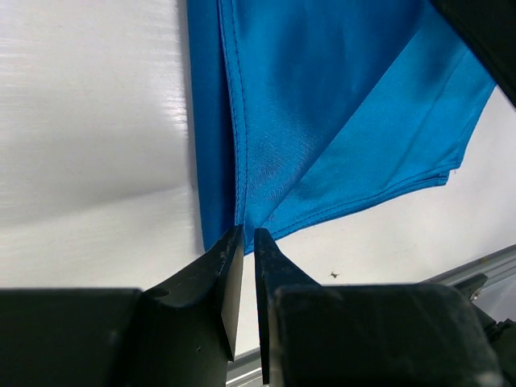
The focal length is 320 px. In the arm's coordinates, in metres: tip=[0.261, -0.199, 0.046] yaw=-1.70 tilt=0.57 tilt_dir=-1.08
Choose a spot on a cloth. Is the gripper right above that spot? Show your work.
Cloth: pixel (348, 102)
Going straight down, the gripper lands at: (218, 194)
Offset right in the picture ~ 0.086 m
Offset up in the picture ~ 0.040 m
Picture right, in the arm's axes = (cos(yaw), sin(yaw)) = (cos(-1.70), sin(-1.70)) = (-0.129, -0.992)
Picture up, in the arm's axes = (-sin(yaw), cos(yaw)) = (0.992, -0.129)
Move = offset right * picture right + offset up * picture up = 0.086 * (-0.129, -0.992) + 0.040 * (0.992, -0.129) = (0.029, -0.090) m
Goal = tip + move = (0.261, -0.199) + (0.029, -0.090) = (0.290, -0.289) m
Length of the move = sqrt(0.029**2 + (-0.090)**2) = 0.095 m
Lined up (within 0.02 m)? 0.095 >= 0.02, so no
